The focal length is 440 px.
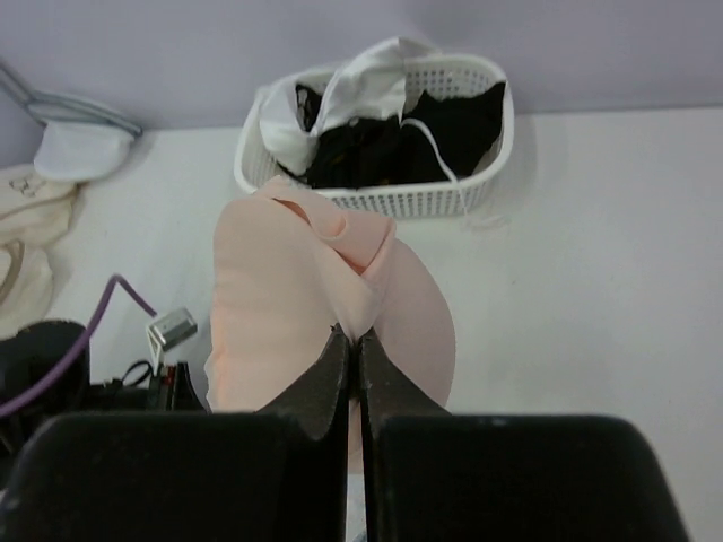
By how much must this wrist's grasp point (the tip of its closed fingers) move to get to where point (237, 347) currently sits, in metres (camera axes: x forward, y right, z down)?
(0.022, -0.045, 0.008)

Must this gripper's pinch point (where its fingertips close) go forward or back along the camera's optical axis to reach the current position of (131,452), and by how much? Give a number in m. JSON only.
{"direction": "back", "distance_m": 0.117}

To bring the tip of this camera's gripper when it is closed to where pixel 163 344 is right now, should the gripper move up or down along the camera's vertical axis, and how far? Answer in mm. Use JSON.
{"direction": "down", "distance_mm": 54}

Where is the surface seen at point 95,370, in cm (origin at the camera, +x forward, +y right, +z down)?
(57.0, -34.3, 12.9)

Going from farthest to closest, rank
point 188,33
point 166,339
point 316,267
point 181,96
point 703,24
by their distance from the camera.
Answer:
point 181,96 > point 188,33 > point 703,24 > point 166,339 > point 316,267

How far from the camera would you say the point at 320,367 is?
0.340 feet

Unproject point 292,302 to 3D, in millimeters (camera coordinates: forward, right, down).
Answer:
(158, -24, 11)

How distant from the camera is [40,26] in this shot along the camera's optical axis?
666mm

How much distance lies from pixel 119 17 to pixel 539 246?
664 mm

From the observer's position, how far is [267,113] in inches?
22.88

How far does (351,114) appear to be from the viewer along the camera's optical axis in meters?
0.581

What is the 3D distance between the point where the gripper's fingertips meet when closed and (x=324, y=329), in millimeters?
11

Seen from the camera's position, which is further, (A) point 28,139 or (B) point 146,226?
(A) point 28,139

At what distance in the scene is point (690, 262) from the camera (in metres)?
0.483

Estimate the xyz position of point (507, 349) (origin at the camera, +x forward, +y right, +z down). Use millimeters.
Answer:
(476, 160, 84)

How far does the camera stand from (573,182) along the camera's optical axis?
566mm

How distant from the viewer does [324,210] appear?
152 mm

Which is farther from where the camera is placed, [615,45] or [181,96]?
[181,96]

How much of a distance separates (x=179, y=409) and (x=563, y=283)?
42.9cm

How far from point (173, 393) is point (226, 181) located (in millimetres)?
381

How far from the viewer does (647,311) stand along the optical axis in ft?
1.529

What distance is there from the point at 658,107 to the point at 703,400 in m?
0.406

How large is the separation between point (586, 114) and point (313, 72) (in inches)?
15.44

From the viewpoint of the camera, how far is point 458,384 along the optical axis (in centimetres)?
46.8

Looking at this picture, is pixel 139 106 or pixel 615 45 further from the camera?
pixel 139 106

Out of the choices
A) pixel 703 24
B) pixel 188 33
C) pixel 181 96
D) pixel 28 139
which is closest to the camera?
pixel 703 24
